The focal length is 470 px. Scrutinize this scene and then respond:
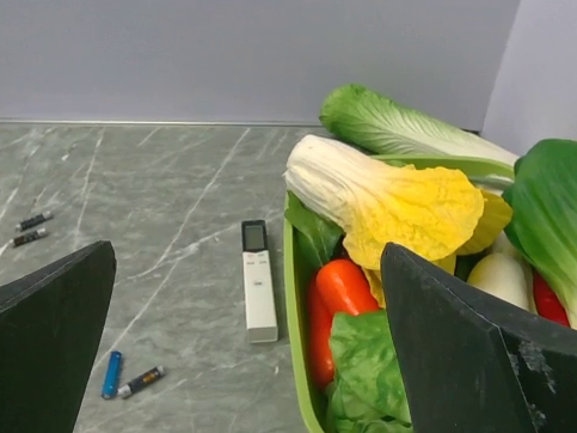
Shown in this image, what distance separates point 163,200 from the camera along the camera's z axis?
0.617 meters

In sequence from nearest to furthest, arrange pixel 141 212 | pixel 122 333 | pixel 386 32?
pixel 122 333 → pixel 141 212 → pixel 386 32

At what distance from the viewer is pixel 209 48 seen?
0.697m

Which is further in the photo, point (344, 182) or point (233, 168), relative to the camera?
point (233, 168)

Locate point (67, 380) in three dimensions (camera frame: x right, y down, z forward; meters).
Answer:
(-0.055, 0.041, 0.114)

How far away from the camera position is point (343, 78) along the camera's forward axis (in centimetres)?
72.3

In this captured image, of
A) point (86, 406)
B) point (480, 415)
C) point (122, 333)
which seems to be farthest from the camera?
point (122, 333)

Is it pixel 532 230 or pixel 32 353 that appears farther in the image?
pixel 532 230

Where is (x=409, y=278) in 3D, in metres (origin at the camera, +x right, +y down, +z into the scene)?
(0.031, 0.016, 0.123)

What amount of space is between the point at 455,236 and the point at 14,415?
312 mm

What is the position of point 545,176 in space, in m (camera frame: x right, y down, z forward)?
(0.221, -0.035, 0.413)

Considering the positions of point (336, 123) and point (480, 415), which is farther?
point (336, 123)

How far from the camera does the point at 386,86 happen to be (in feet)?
2.386

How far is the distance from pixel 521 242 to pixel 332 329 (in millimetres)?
199

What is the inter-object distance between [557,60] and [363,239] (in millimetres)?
341

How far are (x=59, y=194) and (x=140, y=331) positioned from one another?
273 mm

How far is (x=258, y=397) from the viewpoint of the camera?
1.379 ft

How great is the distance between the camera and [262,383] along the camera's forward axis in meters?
0.430

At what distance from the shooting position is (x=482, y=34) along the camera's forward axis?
661mm

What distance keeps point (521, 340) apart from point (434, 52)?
684 mm

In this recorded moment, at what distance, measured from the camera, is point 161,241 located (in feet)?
1.846

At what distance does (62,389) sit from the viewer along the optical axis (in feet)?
0.368

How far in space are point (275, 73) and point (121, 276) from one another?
391 millimetres
